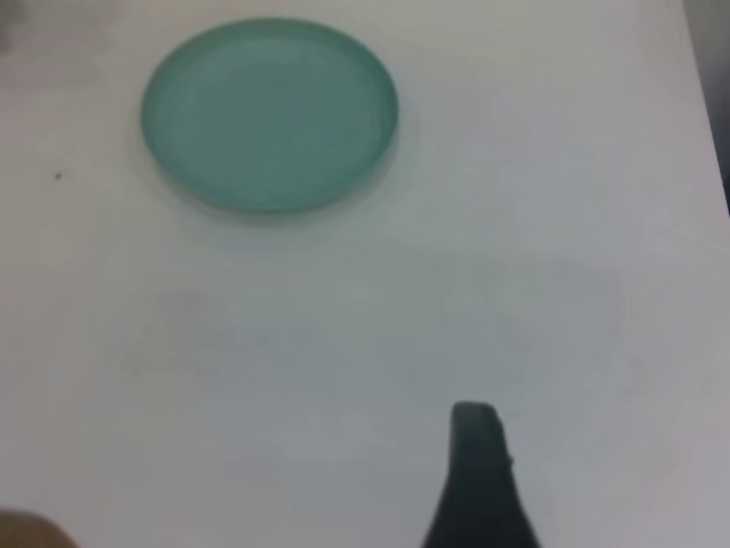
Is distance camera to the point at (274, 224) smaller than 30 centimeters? no
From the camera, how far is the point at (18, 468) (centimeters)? around 42.3 centimeters
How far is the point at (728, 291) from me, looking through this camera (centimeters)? around 49.8 centimeters
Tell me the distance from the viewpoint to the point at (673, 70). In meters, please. around 0.610 meters
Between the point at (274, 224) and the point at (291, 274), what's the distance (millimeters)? around 46 millimeters
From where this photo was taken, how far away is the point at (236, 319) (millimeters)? around 477 millimeters
